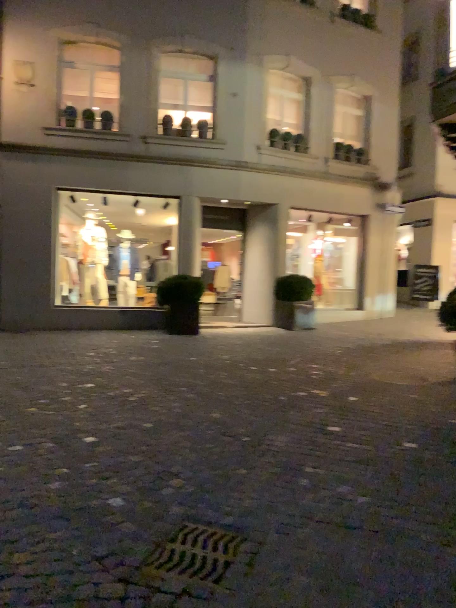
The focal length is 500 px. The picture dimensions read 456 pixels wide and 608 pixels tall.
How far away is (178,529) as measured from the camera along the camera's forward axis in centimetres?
262

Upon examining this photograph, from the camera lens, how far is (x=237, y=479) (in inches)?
127

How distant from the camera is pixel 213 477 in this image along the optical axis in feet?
10.7

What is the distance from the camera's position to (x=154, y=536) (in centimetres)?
254

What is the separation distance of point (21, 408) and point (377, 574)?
3222 millimetres

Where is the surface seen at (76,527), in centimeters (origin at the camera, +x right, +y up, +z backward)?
(-77, -117, -257)

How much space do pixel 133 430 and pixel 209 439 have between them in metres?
0.63

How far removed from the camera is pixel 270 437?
13.1ft

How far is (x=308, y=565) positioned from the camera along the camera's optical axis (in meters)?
2.31

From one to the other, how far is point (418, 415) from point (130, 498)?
9.21 feet

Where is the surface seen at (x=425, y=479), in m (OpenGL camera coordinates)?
(1.27, -1.17, -3.23)

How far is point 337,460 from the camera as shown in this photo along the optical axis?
3547 mm

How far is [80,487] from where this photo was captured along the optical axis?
3021 millimetres

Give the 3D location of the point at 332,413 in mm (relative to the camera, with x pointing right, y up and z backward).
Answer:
(963, -1059, -4598)

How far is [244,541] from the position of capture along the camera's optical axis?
2.52 meters
